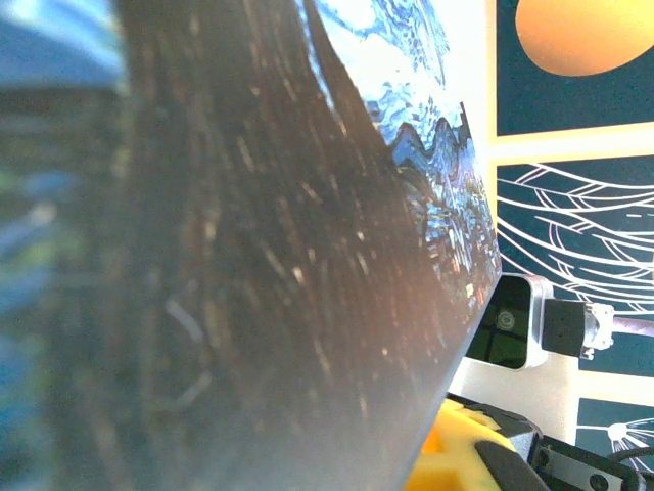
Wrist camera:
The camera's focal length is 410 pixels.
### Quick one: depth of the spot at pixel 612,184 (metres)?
About 0.541 metres

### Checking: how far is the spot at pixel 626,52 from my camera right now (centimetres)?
About 51.2 centimetres

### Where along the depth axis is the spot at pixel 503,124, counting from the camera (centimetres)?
About 58.0 centimetres

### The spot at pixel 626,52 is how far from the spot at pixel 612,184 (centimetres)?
About 16.6 centimetres

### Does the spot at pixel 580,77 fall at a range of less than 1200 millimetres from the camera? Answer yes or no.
Yes

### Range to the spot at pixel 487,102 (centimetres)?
About 58.2 centimetres

